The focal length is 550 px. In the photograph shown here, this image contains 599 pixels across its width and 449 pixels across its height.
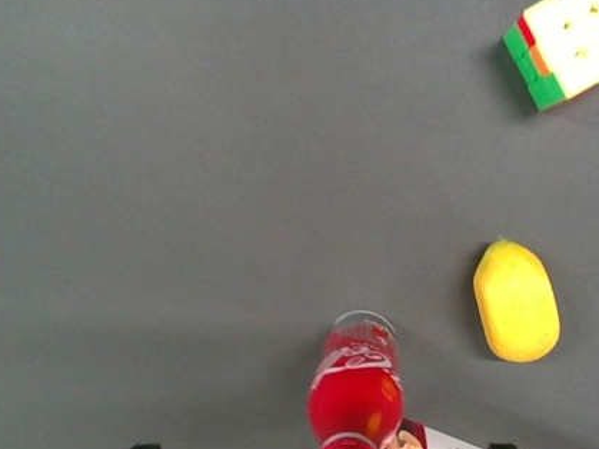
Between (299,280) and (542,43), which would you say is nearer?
(542,43)

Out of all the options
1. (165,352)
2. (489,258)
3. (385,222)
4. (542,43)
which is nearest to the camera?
(542,43)

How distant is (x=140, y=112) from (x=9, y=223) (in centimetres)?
12.9

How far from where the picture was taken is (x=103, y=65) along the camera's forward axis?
1.326ft

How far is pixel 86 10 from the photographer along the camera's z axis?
1.321ft

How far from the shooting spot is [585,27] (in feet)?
1.019

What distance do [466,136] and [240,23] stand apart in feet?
0.566

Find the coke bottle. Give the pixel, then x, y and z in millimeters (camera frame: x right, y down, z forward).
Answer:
(355, 409), at (27, 91, 264)

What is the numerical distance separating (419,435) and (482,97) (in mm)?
242

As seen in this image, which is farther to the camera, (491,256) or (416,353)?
(416,353)

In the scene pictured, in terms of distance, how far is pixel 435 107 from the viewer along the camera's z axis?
0.378 meters

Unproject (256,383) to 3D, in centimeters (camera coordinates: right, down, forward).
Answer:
(-3.2, 12.0, 41.0)

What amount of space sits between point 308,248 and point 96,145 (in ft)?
0.546

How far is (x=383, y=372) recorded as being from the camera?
11.42 inches

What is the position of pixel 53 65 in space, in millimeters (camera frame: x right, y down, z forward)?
(-170, -110, 409)

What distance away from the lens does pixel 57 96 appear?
0.410 meters

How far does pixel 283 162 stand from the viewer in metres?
0.394

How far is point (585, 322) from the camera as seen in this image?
0.377 meters
